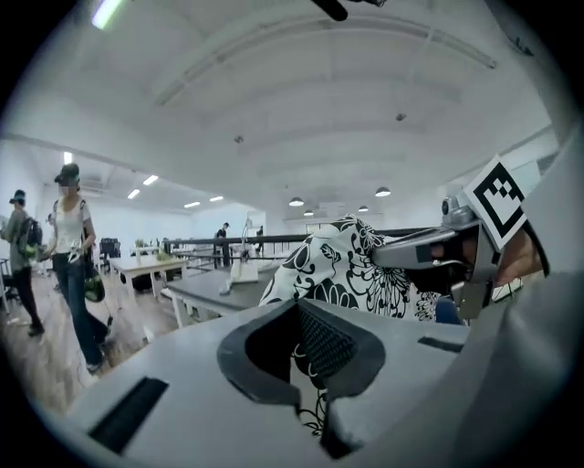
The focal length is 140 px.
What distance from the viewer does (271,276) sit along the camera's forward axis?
88.2cm

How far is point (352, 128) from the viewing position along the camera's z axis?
2909mm

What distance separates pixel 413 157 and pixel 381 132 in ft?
6.63

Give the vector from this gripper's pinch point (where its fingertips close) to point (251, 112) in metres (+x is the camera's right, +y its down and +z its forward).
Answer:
(-0.939, -2.694, 2.260)

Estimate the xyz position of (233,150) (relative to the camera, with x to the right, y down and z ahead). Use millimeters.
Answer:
(-1820, -2497, 3562)

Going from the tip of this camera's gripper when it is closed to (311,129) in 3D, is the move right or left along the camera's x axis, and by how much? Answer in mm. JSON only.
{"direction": "right", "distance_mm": 442}

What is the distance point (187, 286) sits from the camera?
25.30 inches

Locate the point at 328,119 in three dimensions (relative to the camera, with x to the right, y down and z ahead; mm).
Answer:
(825, -2719, 2670)

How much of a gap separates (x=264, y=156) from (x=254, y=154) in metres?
0.36

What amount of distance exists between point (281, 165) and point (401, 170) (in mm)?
4849

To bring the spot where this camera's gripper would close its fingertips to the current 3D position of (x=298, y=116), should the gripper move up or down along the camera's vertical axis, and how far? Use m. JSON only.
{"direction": "up", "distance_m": 2.750}

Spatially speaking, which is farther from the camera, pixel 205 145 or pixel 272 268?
pixel 205 145

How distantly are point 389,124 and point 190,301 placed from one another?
4708 millimetres

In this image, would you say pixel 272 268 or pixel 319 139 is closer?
pixel 272 268

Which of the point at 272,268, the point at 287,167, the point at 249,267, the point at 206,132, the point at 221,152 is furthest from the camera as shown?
the point at 287,167

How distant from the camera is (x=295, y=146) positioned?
3740mm

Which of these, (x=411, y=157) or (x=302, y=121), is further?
(x=411, y=157)

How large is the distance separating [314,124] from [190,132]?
2897 millimetres

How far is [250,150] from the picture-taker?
3.72 meters

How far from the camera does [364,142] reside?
132.84 inches

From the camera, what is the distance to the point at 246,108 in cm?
221.9

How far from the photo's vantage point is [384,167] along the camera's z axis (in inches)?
180.15

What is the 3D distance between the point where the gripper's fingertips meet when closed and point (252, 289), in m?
0.63

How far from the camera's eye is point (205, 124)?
2.39 metres

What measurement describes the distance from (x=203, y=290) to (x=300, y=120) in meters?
3.70

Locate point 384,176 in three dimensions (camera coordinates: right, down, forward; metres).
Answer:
(3.944, -2.488, 5.145)

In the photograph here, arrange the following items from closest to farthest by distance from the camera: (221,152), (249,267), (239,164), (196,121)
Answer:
(249,267)
(196,121)
(221,152)
(239,164)
